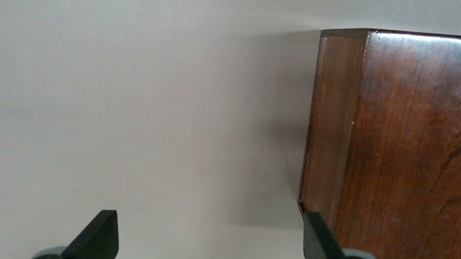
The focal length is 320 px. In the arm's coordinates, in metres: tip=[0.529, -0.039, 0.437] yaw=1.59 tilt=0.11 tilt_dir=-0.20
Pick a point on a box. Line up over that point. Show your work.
Box: pixel (408, 162)
Spot straight below the gripper: (230, 96)
Error right in the image: about 0.228 m
Error up in the image: about -0.055 m
Image right, in the arm's axes = (cos(yaw), sin(yaw)) = (cos(1.59), sin(1.59)) = (-0.019, 1.000)
Image up, in the arm's axes = (-sin(yaw), cos(yaw)) = (-1.000, -0.019)
Move = error right * image right + error up * image up = 0.228 * (-0.019, 1.000) + (-0.055) * (-1.000, -0.019) = (0.051, 0.229) m
Goal = tip + move = (0.529, -0.039) + (0.051, 0.229) = (0.580, 0.190) m
Length of the move = sqrt(0.051^2 + 0.229^2) = 0.235 m
Lined up before moving (within 0.02 m)? 0.235 >= 0.02, so no
